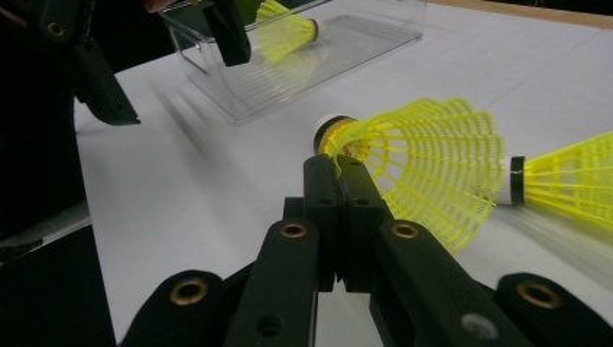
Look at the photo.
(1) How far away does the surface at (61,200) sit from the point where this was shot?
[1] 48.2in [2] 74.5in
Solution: [1] 48.2in
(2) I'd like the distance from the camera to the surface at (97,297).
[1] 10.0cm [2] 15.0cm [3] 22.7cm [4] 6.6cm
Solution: [3] 22.7cm
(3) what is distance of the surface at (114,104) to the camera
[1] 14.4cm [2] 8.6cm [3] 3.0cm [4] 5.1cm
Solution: [1] 14.4cm
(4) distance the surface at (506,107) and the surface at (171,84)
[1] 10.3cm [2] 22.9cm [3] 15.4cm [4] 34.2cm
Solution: [4] 34.2cm
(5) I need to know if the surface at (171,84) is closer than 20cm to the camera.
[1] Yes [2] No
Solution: [2] No
